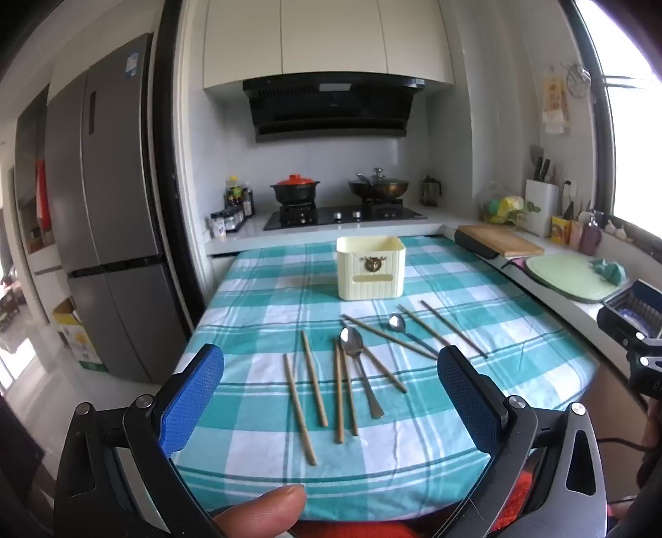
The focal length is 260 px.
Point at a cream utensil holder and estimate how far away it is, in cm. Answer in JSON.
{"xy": [371, 264], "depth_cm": 57.4}
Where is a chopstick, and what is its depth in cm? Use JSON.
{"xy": [309, 451], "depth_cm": 26.7}
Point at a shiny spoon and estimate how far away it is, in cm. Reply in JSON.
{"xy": [350, 337], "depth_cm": 46.4}
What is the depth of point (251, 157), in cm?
135.5
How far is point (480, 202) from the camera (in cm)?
106.8
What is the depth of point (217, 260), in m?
1.005
